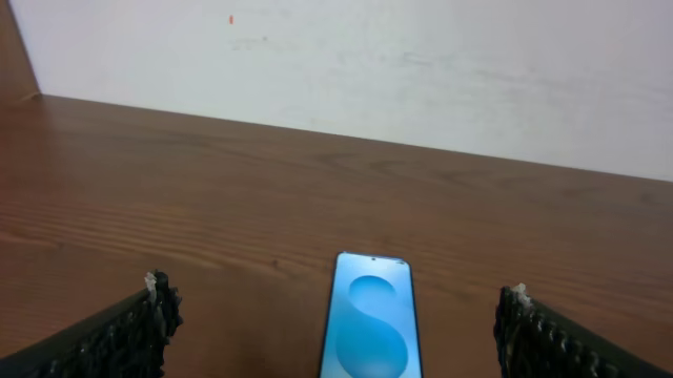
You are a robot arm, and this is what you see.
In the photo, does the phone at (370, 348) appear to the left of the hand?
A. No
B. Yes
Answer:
A. No
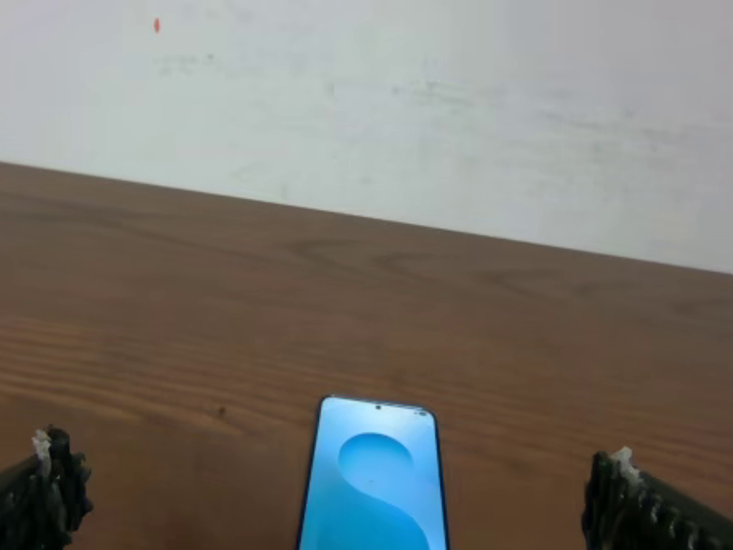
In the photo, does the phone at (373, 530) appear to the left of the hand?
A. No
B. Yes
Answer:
A. No
